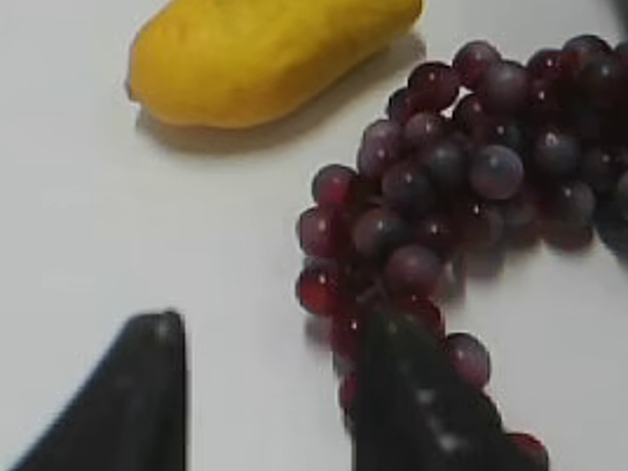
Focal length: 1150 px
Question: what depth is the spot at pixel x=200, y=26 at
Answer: 0.408 metres

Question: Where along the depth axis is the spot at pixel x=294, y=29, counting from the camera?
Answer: 0.410 metres

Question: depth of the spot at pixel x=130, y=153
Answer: 0.434 metres

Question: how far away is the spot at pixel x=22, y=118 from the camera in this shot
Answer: 0.443 metres

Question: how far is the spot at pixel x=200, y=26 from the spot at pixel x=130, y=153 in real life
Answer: 0.059 metres

